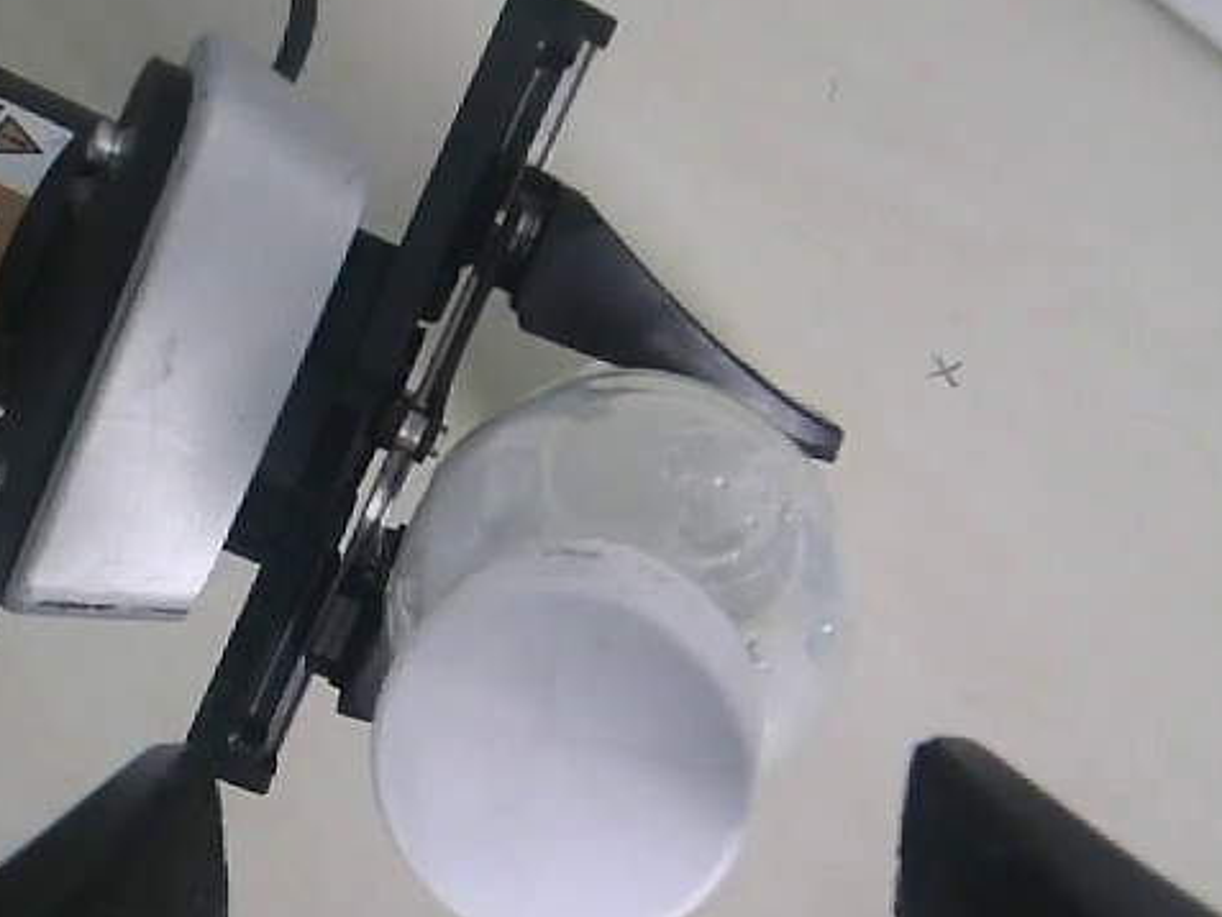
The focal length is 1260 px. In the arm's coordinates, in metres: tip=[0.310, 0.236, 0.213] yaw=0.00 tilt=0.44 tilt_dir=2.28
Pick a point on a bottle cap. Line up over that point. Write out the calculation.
Bottle cap: at (562, 749)
Going straight down, the gripper lands at: (584, 821)
Offset right in the picture ~ -0.002 m
Offset up in the picture ~ 0.007 m
Picture right, in the arm's axes = (cos(yaw), sin(yaw)) = (cos(0.00), sin(0.00)) = (1.000, 0.000)
Picture up, in the arm's axes = (-sin(yaw), cos(yaw)) = (0.000, 1.000)
Move = offset right * picture right + offset up * picture up = -0.002 * (1.000, 0.000) + 0.007 * (0.000, 1.000) = (-0.002, 0.007) m
Goal = tip + move = (0.310, 0.236) + (-0.002, 0.007) = (0.308, 0.243) m
Distance to move = sqrt((-0.002)**2 + 0.007**2) = 0.007 m
Lined up before moving (within 0.02 m)? 0.007 < 0.02, so yes
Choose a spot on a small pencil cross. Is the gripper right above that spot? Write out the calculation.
Small pencil cross: at (949, 375)
Going straight down, the gripper lands at: (584, 821)
Offset right in the picture ~ 0.039 m
Offset up in the picture ~ 0.058 m
Picture right, in the arm's axes = (cos(yaw), sin(yaw)) = (cos(0.00), sin(0.00)) = (1.000, 0.000)
Picture up, in the arm's axes = (-sin(yaw), cos(yaw)) = (0.000, 1.000)
Move = offset right * picture right + offset up * picture up = 0.039 * (1.000, 0.000) + 0.058 * (0.000, 1.000) = (0.039, 0.058) m
Goal = tip + move = (0.310, 0.236) + (0.039, 0.058) = (0.349, 0.294) m
Distance to move = sqrt(0.039**2 + 0.058**2) = 0.070 m
Lined up (within 0.02 m)? 0.070 >= 0.02, so no
